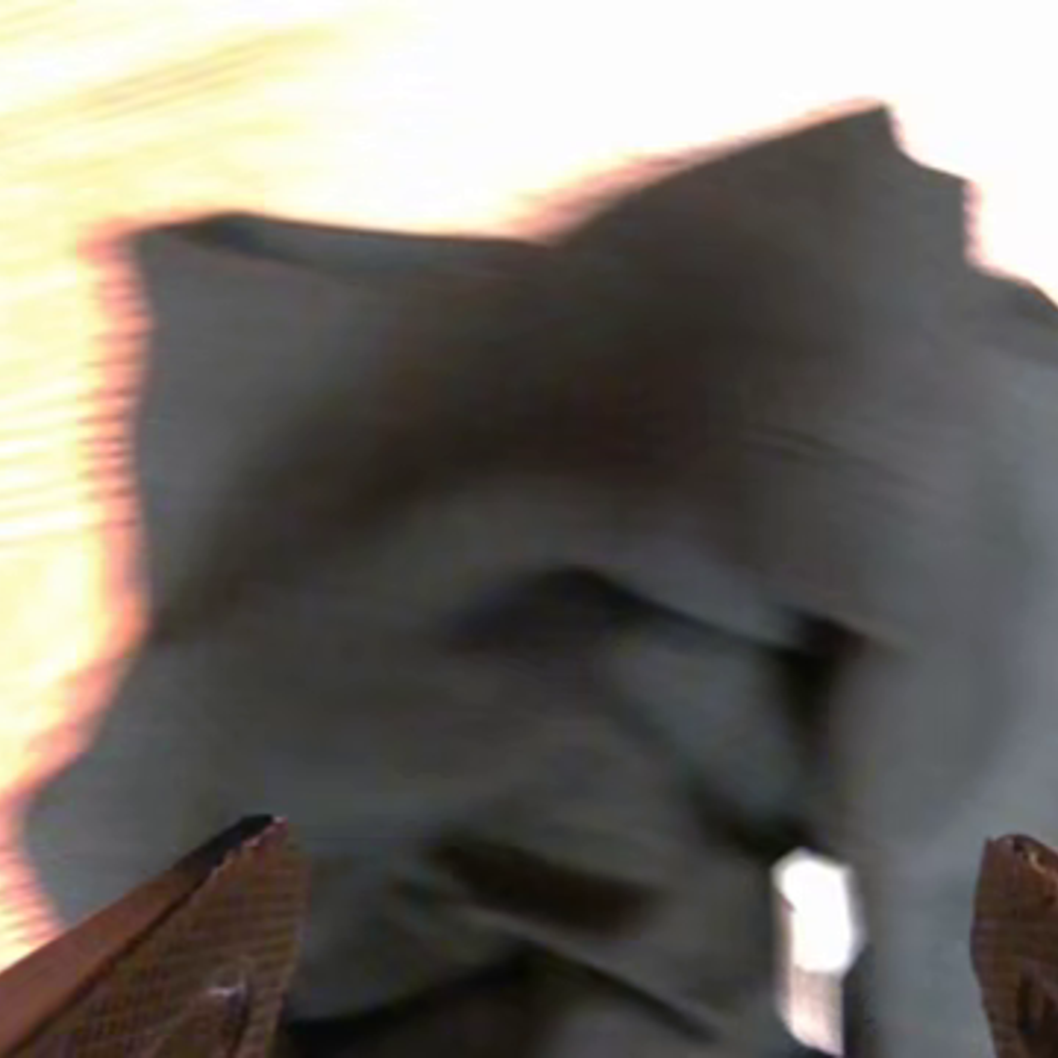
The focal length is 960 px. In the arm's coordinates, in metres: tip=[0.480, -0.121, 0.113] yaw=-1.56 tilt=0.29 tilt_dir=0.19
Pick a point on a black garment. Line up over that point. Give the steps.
Black garment: at (645, 504)
Where the gripper would land: (668, 596)
Offset right in the picture ≈ -0.005 m
Offset up in the picture ≈ 0.020 m
Picture right, in the arm's axes = (cos(yaw), sin(yaw)) = (cos(-1.56), sin(-1.56)) = (0.011, -1.000)
Picture up, in the arm's axes = (-sin(yaw), cos(yaw)) = (1.000, 0.011)
Move = offset right × picture right + offset up × picture up = -0.005 × (0.011, -1.000) + 0.020 × (1.000, 0.011) = (0.020, 0.005) m
New position = tip + move = (0.480, -0.121) + (0.020, 0.005) = (0.500, -0.116) m
Length of the move = √(0.020² + 0.005²) = 0.021 m
Lined up already (within 0.02 m)? 0.021 ≥ 0.02, so no
